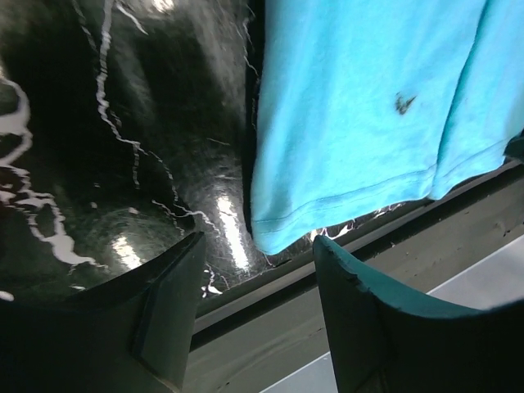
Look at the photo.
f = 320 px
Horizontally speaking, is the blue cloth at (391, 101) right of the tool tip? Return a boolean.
True
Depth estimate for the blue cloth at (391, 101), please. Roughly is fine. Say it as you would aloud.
Six inches.
